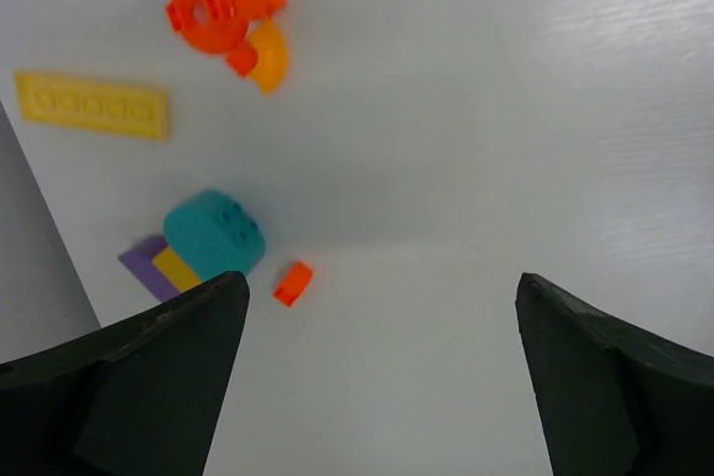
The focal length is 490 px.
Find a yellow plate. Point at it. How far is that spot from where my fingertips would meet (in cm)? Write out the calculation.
Where the fingertips would meet: pixel (379, 281), depth ≈ 14.9 cm
Yellow plate: pixel (93, 105), depth ≈ 30.9 cm
Ahead = object depth - fingertip depth = 30.9 - 14.9 = 16.0 cm
Right of the fingertips ≈ -19.1 cm
Down from the fingertips ≈ -9.5 cm
Total distance = √(ahead² + right² + down²) = √(16.0² + (-19.1)² + (-9.5)²) = 26.7 cm
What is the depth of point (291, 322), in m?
0.361
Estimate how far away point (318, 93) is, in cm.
29.3
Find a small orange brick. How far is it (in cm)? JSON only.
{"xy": [295, 283], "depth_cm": 33.2}
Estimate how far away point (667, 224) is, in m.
0.294
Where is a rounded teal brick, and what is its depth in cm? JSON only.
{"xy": [215, 231], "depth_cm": 30.2}
